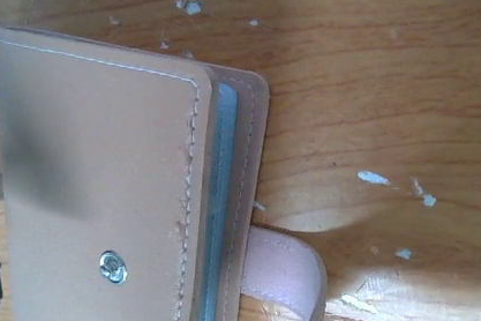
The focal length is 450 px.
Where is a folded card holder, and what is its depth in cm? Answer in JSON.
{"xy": [100, 236], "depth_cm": 11.2}
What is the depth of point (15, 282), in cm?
13.2
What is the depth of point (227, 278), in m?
0.125
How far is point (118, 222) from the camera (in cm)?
10.8
